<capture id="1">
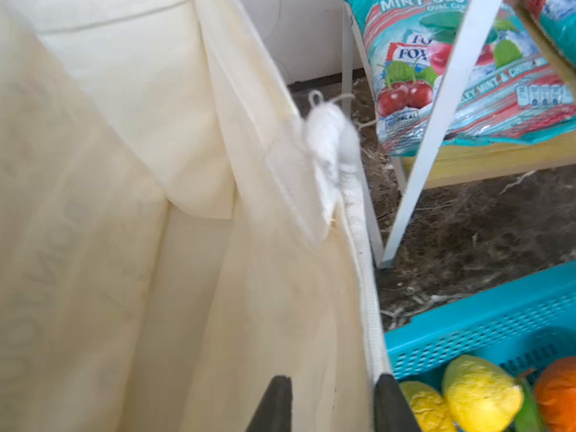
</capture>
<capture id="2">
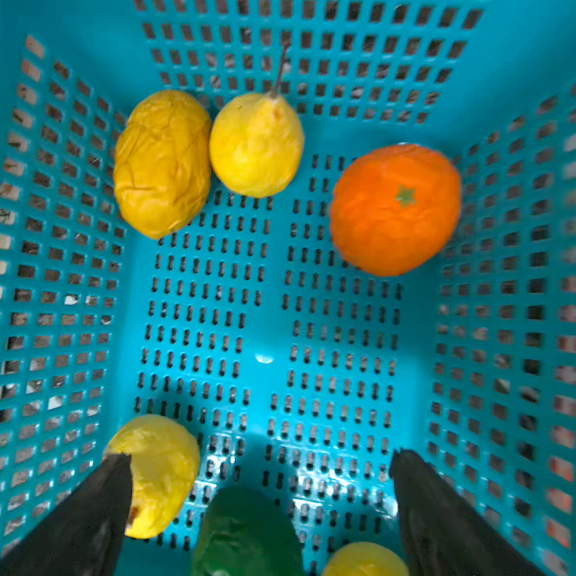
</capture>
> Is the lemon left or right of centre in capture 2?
left
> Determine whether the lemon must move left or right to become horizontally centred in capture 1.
left
